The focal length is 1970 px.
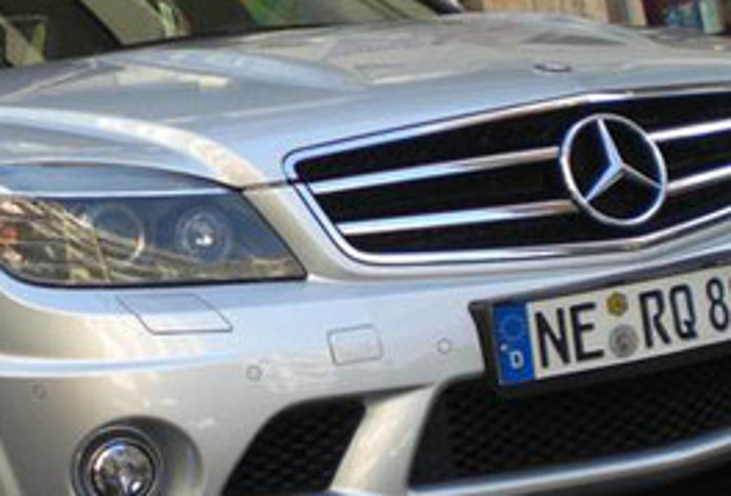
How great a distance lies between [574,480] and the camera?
11.5ft

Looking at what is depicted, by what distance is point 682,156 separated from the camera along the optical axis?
3822 millimetres

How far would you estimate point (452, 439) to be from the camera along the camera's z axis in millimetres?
3454

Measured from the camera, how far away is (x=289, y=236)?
343cm

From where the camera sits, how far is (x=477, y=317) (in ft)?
11.2

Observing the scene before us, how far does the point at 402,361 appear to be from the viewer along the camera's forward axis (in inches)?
132

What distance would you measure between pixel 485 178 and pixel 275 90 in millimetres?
473

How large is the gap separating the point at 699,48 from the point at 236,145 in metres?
1.18

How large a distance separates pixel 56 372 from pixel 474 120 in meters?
0.89

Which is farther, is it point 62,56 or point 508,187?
point 62,56

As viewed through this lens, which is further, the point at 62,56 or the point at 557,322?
the point at 62,56

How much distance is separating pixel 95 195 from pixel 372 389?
59 cm

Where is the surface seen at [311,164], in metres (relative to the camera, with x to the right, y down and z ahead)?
(-0.10, -0.15, 3.51)

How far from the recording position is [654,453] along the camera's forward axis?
11.9ft

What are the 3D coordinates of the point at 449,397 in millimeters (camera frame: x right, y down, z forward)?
(146, 259, 3432)

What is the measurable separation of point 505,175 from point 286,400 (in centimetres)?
62

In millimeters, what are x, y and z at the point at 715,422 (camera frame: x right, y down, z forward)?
(655, 326, 3724)

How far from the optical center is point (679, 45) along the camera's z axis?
13.9 ft

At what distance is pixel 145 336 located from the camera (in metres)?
3.30

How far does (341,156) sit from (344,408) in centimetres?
46
